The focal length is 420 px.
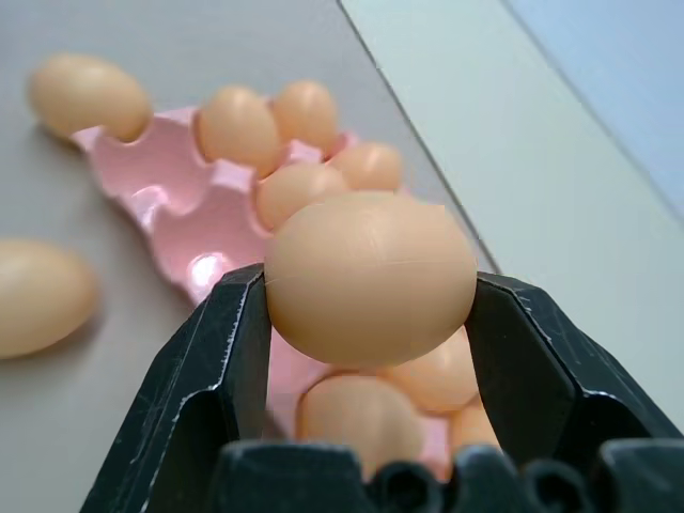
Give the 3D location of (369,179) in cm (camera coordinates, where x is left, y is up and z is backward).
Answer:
(-1.7, 3.9, -21.7)

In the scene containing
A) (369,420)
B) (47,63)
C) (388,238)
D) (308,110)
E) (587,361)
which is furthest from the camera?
(308,110)

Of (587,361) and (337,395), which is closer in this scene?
(587,361)

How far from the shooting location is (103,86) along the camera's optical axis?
0.181 meters

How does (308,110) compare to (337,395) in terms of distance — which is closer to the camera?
(337,395)

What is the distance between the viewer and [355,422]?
0.142 meters

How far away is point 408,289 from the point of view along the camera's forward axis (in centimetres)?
8.6

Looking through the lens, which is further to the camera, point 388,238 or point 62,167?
point 62,167

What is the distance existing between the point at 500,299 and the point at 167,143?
0.169 meters

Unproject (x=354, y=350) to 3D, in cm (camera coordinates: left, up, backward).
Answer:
(-0.4, -2.0, -9.1)

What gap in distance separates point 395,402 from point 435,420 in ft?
0.101

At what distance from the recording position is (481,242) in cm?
30.0

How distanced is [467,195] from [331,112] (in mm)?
141

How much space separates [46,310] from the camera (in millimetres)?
128

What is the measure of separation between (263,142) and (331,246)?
128 mm

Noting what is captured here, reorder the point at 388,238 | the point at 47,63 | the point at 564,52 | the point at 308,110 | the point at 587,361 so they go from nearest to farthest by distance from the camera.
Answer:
the point at 587,361 → the point at 388,238 → the point at 47,63 → the point at 308,110 → the point at 564,52

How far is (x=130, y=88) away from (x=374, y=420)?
176mm

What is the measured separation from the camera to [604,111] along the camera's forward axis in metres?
0.538

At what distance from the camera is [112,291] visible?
0.556 ft

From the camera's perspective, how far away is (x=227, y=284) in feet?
0.279

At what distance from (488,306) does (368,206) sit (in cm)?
3.3

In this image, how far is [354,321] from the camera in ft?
0.286

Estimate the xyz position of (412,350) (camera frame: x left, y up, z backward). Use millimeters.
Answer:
(-17, -21, -93)
